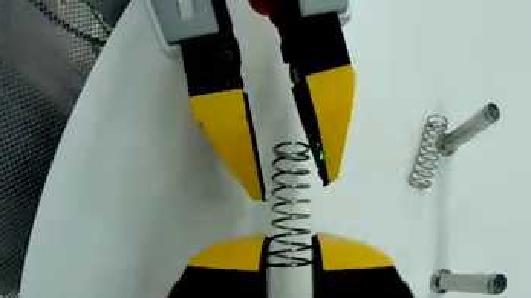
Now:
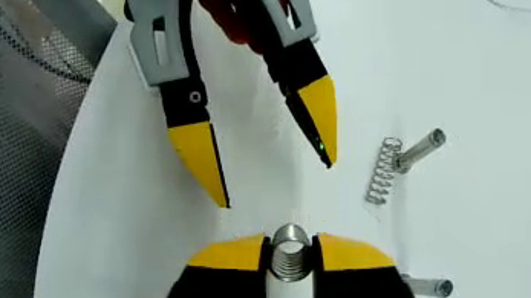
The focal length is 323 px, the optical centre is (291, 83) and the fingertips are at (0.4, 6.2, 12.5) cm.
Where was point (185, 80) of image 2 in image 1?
[214, 36]
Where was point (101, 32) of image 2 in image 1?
out of view
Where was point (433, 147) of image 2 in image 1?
[484, 125]
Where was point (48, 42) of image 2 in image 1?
[65, 0]
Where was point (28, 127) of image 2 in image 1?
[33, 85]
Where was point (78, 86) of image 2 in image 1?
[94, 49]
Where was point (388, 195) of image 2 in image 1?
[432, 178]
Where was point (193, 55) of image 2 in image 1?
[224, 7]
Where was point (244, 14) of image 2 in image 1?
out of view
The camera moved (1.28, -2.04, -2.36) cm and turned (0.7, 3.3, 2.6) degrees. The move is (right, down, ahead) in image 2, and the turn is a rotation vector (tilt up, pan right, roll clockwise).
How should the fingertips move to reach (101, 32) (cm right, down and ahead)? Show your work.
In image 1: out of view, so can't triangulate
Depth by eye ≈ 25.9 cm
Right of the camera ≈ -17.6 cm
Down from the camera ≈ -4.7 cm
From the fingertips = (right, down, depth) - fingertips = (-17.6, -4.7, 25.9) - (0.4, 6.2, 12.5) = (-18.0, -10.9, 13.4) cm
Between the fingers? no
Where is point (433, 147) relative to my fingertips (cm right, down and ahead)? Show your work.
In image 1: (484, 125)
Lens distortion: too large to triangulate
Depth by eye ≈ 19.0 cm
Right of the camera ≈ 9.1 cm
Down from the camera ≈ 4.1 cm
From the fingertips = (right, down, depth) - fingertips = (9.1, 4.1, 19.0) - (0.4, 6.2, 12.5) = (8.7, -2.1, 6.5) cm
Between the fingers? no
